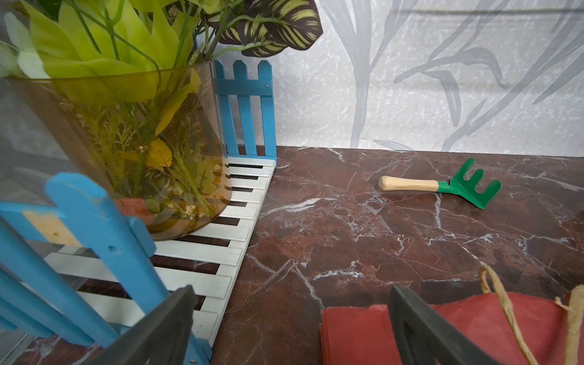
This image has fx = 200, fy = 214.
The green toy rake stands 0.023 meters high.
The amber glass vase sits 0.196 meters from the camera.
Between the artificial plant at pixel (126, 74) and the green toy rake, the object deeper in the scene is the green toy rake.
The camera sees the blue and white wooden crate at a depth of 0.085 meters.
